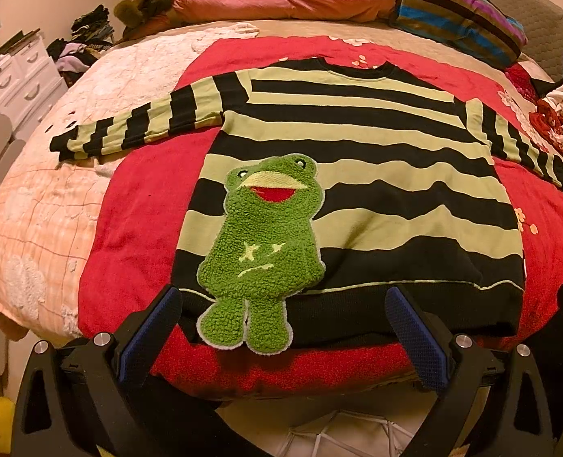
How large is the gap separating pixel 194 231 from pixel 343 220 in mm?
144

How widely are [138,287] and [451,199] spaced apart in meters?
0.354

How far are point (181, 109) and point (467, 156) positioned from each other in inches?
18.06

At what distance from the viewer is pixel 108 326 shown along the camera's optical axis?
0.620 ft

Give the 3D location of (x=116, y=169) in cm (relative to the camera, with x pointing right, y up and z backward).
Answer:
(-23.3, 8.1, -29.0)

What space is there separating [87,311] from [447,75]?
821 millimetres

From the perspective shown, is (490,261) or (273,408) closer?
(490,261)

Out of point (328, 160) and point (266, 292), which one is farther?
point (328, 160)

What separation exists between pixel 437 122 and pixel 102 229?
0.520 m

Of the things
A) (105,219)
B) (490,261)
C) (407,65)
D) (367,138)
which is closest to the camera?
(490,261)

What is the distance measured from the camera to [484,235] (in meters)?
0.220

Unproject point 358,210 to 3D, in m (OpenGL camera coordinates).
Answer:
(0.075, 0.017, -0.234)

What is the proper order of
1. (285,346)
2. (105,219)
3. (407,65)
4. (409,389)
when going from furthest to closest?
(409,389)
(407,65)
(105,219)
(285,346)

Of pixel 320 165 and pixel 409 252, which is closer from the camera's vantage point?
pixel 409 252

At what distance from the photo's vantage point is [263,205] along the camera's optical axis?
0.247 meters

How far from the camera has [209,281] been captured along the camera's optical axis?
208mm

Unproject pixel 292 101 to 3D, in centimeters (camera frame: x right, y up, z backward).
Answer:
(1.7, 19.6, -35.2)

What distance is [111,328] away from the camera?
7.41 inches

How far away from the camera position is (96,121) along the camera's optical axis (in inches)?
14.56

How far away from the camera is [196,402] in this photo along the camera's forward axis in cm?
21.1

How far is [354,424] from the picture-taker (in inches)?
17.87

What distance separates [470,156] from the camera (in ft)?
0.947

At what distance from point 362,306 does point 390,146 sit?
217 mm
